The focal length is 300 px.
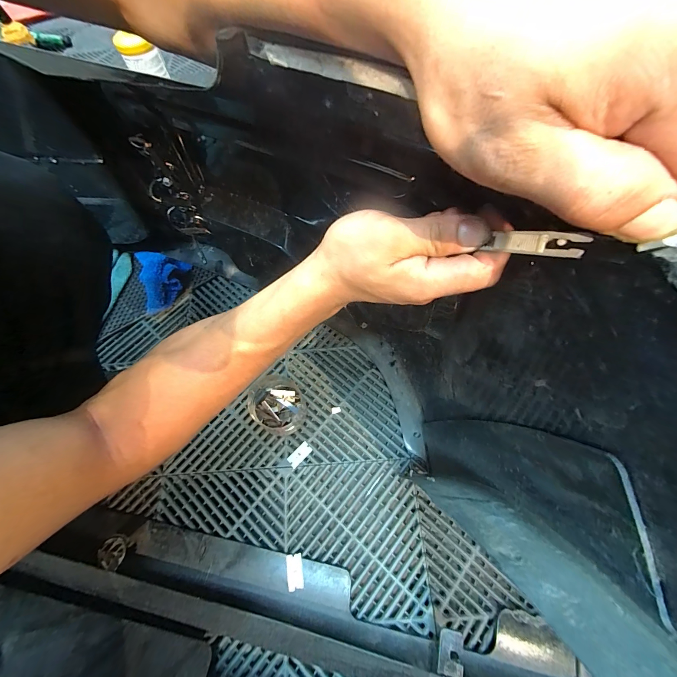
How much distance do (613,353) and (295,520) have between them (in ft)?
1.475

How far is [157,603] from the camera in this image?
398mm

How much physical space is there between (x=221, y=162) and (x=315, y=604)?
589mm

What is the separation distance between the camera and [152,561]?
0.430 metres

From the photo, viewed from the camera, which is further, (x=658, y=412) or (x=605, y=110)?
(x=658, y=412)

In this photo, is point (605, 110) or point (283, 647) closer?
point (605, 110)

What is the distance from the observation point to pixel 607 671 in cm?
12.2

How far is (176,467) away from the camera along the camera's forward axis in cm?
48.9

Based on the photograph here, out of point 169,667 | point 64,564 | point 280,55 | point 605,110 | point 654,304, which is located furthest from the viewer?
point 64,564

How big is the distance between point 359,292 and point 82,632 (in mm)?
543

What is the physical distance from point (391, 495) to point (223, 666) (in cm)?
30.4

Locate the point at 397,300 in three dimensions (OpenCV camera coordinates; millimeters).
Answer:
(41, -27, 211)

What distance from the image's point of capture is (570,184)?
9.3 cm

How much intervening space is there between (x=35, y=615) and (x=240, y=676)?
0.275 m

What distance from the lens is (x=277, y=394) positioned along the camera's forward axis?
0.492m

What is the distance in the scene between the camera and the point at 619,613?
0.477ft

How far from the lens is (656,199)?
9.2 cm

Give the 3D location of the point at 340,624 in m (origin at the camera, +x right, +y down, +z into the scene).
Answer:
(0.002, 0.369, 0.393)

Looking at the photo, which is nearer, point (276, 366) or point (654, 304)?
point (654, 304)

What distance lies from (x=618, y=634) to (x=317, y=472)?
0.390 m

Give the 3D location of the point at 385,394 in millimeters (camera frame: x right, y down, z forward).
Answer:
(82, 97, 528)

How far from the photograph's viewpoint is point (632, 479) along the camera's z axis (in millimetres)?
146

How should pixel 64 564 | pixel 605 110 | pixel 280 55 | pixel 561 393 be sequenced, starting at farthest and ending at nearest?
1. pixel 64 564
2. pixel 561 393
3. pixel 280 55
4. pixel 605 110
